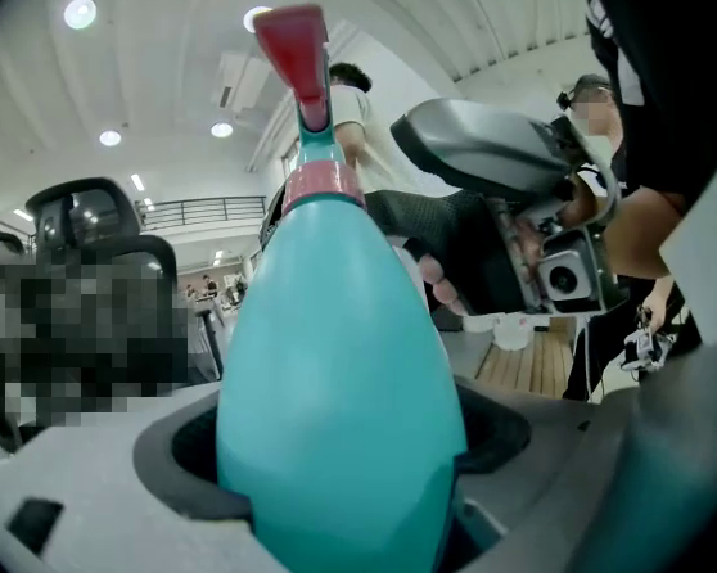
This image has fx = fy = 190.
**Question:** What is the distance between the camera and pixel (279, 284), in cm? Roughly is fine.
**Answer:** Around 7 centimeters.

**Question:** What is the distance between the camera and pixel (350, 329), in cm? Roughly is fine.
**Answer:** Around 6 centimeters.

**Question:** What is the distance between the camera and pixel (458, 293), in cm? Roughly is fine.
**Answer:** Around 12 centimeters.

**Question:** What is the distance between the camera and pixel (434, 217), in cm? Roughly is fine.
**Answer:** Around 12 centimeters.

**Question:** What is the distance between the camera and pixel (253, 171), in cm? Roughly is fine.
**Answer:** Around 482 centimeters.

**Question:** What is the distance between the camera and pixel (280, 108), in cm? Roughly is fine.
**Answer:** Around 322 centimeters.

